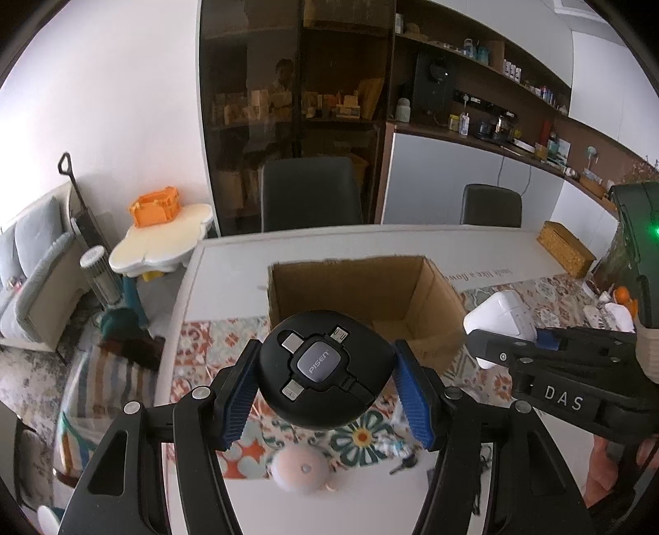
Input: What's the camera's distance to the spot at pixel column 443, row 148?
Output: 99.8 cm
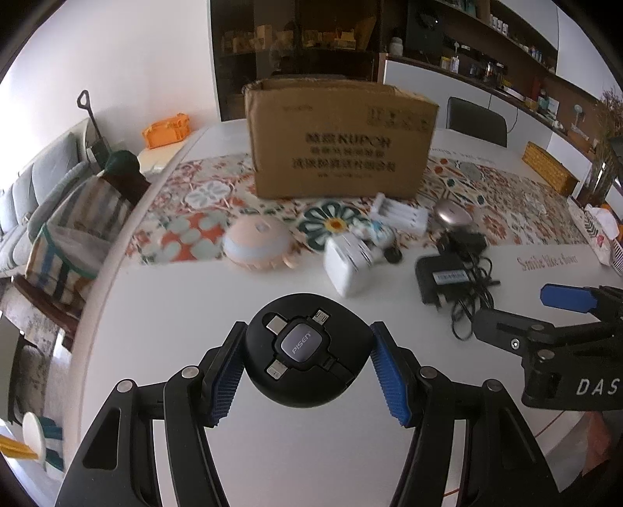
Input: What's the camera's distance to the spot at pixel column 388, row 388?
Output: 8.1 cm
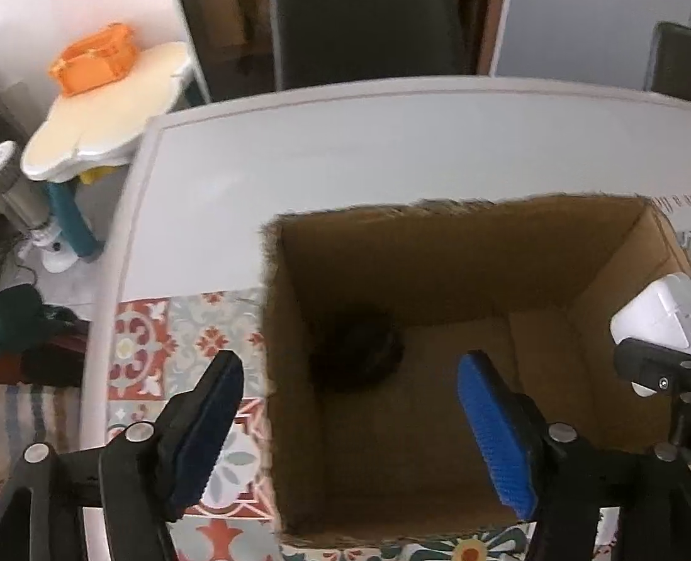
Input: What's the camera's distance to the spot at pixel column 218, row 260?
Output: 35.4 cm
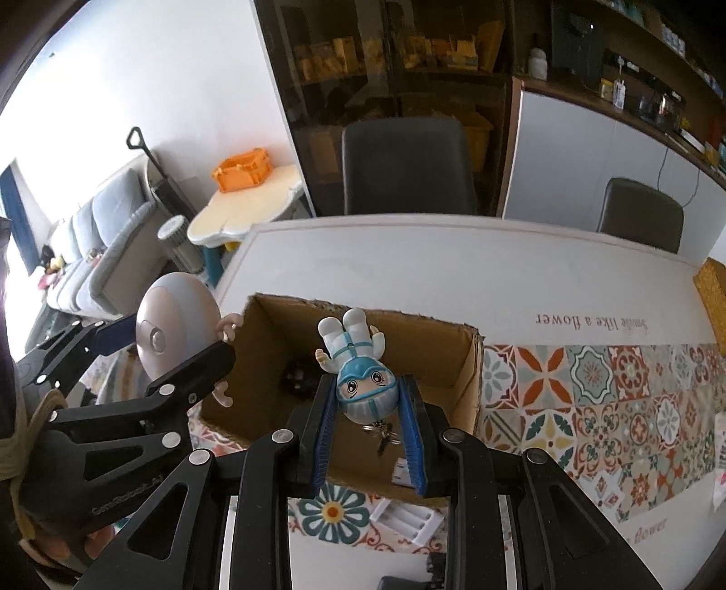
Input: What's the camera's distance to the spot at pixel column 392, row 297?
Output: 44.5 cm
